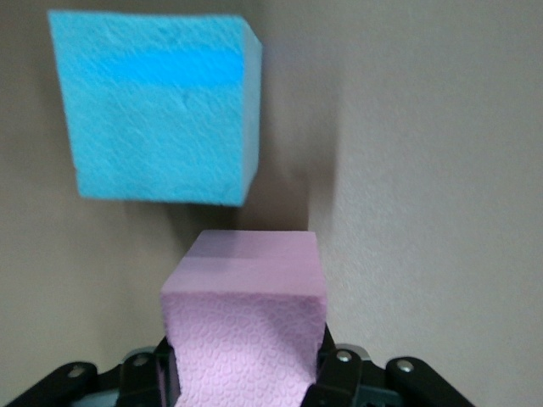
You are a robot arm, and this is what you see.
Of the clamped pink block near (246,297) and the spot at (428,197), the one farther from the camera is the spot at (428,197).
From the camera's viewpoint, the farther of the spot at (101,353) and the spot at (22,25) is the spot at (101,353).
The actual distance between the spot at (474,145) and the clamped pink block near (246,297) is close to 0.139 meters.
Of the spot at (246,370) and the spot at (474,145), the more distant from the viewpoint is the spot at (474,145).
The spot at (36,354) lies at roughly 0.223 meters from the camera.
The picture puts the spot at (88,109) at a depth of 0.108 meters.
